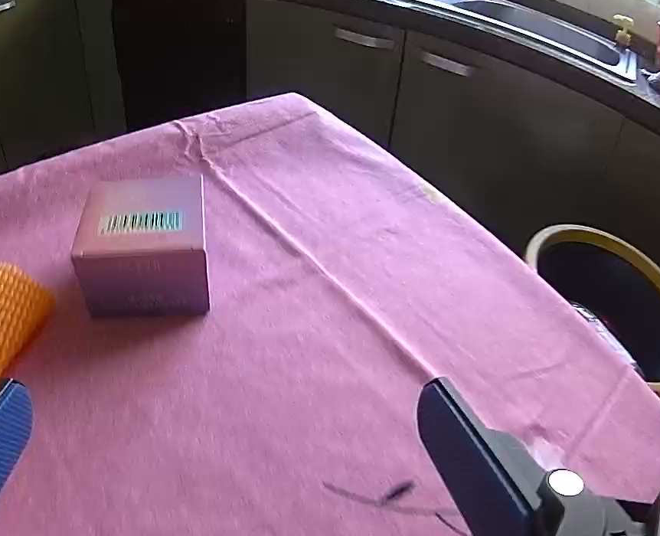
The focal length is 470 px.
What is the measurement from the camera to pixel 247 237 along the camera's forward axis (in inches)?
13.34

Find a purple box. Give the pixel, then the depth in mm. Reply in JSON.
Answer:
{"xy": [143, 246], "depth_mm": 240}

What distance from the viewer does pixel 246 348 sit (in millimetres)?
268

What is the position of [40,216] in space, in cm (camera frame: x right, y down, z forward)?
(-22.6, -4.1, 32.1)

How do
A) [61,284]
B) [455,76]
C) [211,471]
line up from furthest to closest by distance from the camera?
[455,76], [61,284], [211,471]

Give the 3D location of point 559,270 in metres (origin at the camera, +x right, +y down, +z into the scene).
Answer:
(0.270, 0.005, 0.504)

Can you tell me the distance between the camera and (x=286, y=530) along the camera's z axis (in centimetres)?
19.3

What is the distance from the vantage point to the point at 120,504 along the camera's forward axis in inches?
7.33

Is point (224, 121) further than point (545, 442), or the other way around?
point (224, 121)

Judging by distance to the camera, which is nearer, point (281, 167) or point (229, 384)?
point (229, 384)

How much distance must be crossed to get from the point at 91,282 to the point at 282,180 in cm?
20.2

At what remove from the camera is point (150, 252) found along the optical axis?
23.9 cm

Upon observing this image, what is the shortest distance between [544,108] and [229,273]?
1.989 feet

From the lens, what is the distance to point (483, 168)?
2.620 ft

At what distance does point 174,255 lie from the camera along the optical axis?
0.24m

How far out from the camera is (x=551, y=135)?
68.5cm

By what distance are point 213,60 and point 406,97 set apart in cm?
53.6

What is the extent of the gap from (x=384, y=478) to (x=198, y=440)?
96 millimetres

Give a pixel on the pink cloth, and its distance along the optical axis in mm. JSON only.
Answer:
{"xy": [227, 518], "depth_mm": 193}
